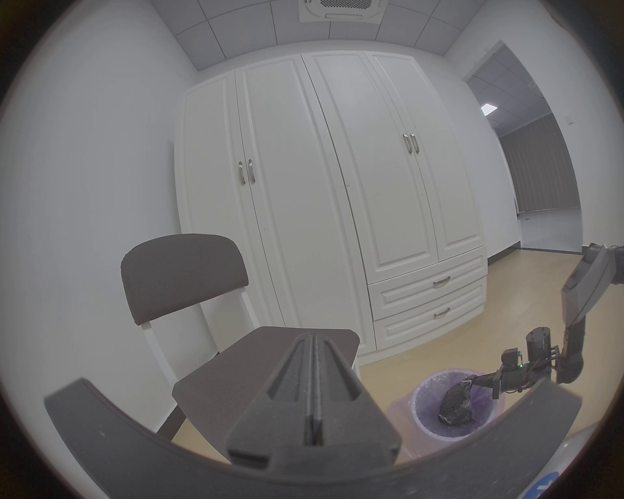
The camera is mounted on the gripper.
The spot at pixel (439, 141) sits 67.0 centimeters from the camera.
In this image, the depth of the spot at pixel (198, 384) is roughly 27.5 centimeters.
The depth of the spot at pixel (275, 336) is 47.3 centimeters.
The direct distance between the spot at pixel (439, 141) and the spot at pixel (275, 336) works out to 118.3 centimeters.
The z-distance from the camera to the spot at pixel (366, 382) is 63.7 centimeters.
